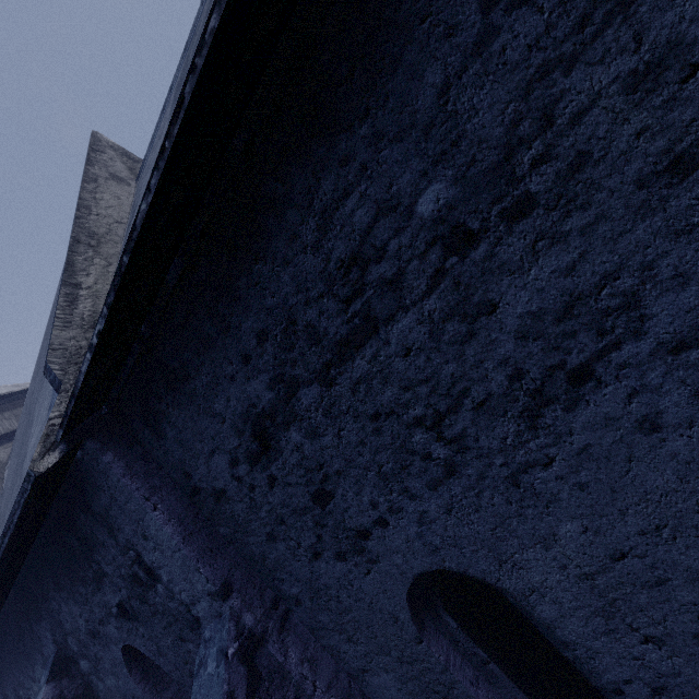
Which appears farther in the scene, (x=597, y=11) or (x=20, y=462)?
(x=20, y=462)

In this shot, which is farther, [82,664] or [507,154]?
[82,664]

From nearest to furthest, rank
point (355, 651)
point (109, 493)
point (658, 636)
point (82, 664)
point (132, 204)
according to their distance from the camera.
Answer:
point (658, 636), point (355, 651), point (109, 493), point (82, 664), point (132, 204)

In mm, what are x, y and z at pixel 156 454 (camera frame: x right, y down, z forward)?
(-1988, 1087, 3604)

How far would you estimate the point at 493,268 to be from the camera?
6.44ft

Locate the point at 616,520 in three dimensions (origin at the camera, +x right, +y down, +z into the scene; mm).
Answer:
(1589, 1017, 2080)

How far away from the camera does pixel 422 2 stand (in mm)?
1757

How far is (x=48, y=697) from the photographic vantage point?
4.92m

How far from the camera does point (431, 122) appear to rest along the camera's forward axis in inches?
74.1

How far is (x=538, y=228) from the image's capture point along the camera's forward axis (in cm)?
183

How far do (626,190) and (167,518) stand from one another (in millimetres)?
4243

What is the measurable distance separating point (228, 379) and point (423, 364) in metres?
1.65

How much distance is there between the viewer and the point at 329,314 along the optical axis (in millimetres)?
2424

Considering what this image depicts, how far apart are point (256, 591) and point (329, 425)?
207cm

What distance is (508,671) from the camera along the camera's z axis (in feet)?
9.59

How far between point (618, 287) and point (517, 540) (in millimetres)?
1717

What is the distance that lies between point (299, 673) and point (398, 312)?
3399mm

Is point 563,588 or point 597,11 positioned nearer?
point 597,11

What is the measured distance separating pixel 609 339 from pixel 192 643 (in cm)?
471

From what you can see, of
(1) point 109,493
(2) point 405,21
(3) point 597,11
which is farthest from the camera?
(1) point 109,493

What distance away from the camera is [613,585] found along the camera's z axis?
2.20m

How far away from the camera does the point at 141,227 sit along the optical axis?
2.10m

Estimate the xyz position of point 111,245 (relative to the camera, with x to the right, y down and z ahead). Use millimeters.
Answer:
(-3778, -1659, 5559)
